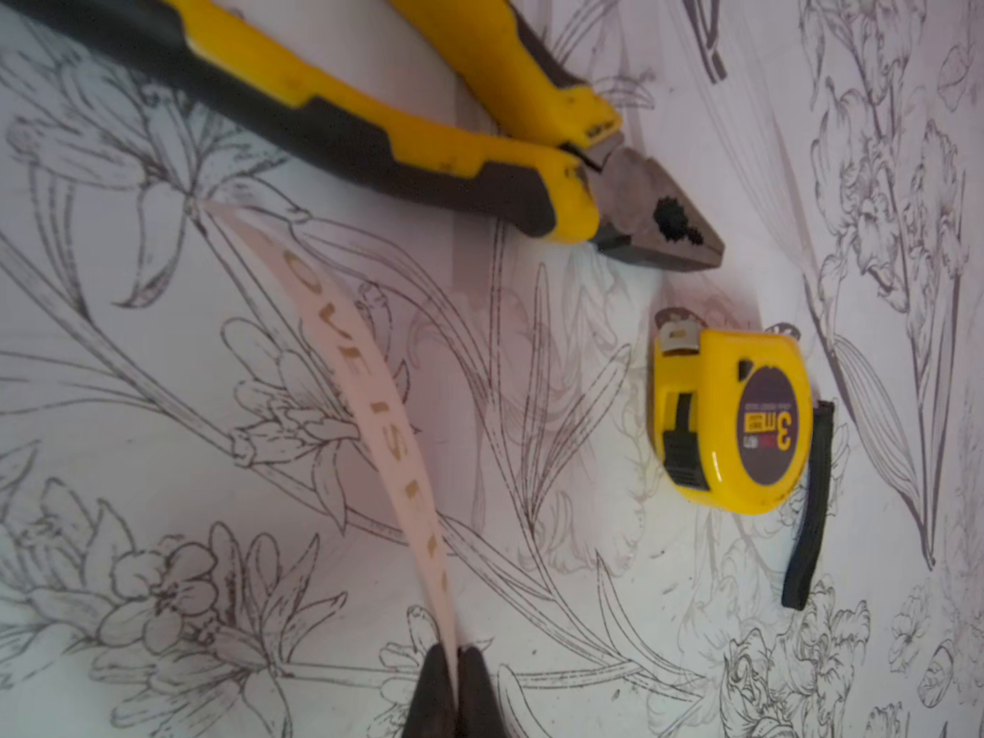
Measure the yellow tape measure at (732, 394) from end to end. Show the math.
True size ≈ 5.0 cm
Edge pixels: (715, 507), (742, 332)
Size in the image = √((742 − 715)² + (507 − 332)²) = 177 px
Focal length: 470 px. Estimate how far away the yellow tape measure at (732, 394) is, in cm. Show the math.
Distance = focal length × true size / size in the image = 470 × 5.0 / 177 = 13.3 cm
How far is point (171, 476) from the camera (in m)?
0.092
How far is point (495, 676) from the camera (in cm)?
13.6
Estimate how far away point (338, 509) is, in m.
0.109
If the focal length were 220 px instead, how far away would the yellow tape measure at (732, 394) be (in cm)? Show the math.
Distance = focal length × true size / size in the image = 220 × 5.0 / 177 = 6.2 cm
